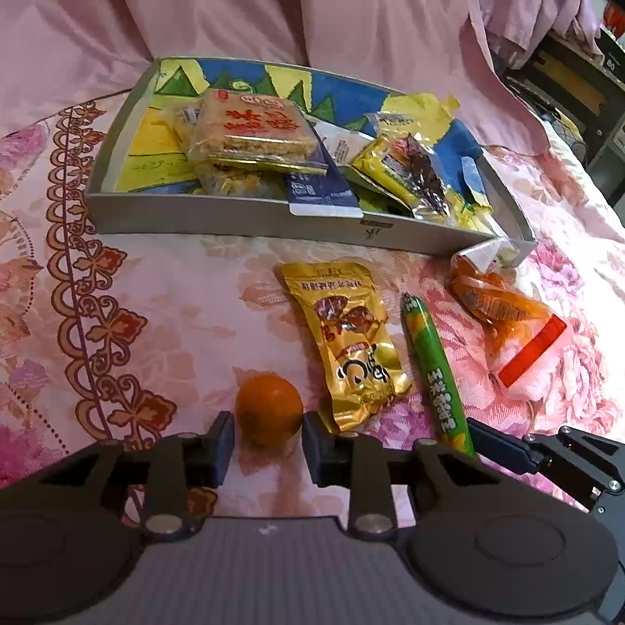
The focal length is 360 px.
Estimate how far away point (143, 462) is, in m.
0.089
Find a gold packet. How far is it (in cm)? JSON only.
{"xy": [340, 300], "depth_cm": 21.1}
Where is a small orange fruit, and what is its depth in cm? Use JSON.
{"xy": [268, 404], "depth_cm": 14.5}
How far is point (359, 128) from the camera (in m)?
0.329
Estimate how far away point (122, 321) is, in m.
0.183
